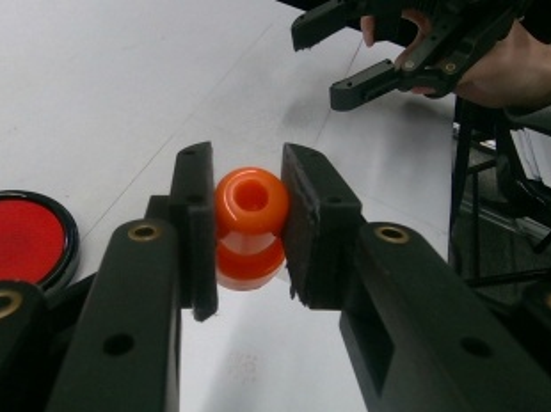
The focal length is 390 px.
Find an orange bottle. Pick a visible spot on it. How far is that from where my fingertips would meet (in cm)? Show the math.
Where the fingertips would meet: pixel (237, 196), depth ~ 10.8 cm
Orange bottle: pixel (249, 190), depth ~ 10.4 cm
Forward = object depth - fingertip depth = 10.4 - 10.8 = -0.4 cm
Right of the fingertips ~ 0.3 cm
Down from the fingertips ~ -0.1 cm
Straight-line distance = sqrt(forward**2 + right**2 + down**2) = sqrt((-0.4)**2 + 0.3**2 + (-0.1)**2) = 0.5 cm
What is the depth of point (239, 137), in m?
0.28
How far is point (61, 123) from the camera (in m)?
0.26
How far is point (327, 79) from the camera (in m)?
0.35
